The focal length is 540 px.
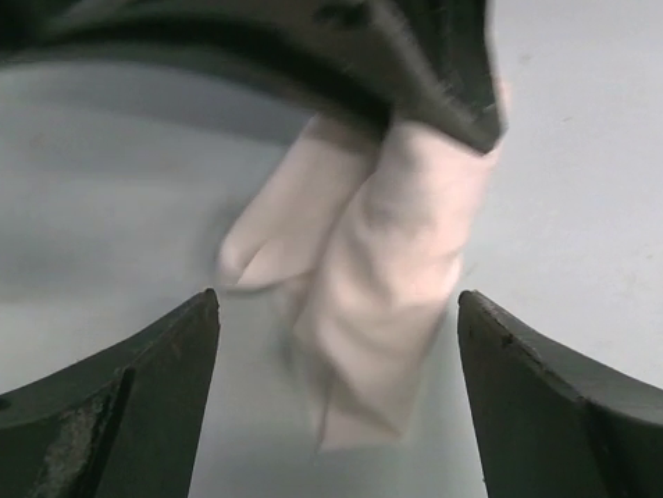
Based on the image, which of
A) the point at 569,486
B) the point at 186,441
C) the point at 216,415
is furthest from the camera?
the point at 216,415

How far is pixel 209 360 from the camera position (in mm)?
142

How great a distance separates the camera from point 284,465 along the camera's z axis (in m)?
0.152

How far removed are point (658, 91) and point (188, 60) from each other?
15.8 cm

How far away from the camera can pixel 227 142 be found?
0.166 meters

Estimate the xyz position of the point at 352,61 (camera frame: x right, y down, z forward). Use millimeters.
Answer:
(4, -34, 98)

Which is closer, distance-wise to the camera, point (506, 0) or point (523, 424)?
point (523, 424)

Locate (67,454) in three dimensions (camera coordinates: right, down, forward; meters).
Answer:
(-0.035, 0.027, 0.072)

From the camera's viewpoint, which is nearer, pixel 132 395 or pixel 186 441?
pixel 132 395

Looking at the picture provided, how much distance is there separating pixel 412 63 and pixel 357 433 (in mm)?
103

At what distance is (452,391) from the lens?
158 mm

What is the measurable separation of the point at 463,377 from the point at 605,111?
9.9 cm

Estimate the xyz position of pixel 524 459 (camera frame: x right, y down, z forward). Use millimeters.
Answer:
(35, 38, 98)

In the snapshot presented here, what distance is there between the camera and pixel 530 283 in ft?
0.540

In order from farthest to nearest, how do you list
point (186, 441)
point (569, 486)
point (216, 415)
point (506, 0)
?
point (506, 0)
point (216, 415)
point (186, 441)
point (569, 486)

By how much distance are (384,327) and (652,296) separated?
90mm

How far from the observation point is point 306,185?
0.531 ft

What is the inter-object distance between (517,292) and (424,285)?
0.042 meters

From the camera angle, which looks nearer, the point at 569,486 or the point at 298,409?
the point at 569,486

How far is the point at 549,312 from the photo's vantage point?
0.163m

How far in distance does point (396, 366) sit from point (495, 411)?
0.033m

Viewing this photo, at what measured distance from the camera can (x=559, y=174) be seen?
0.561ft

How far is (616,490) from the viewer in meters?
0.065
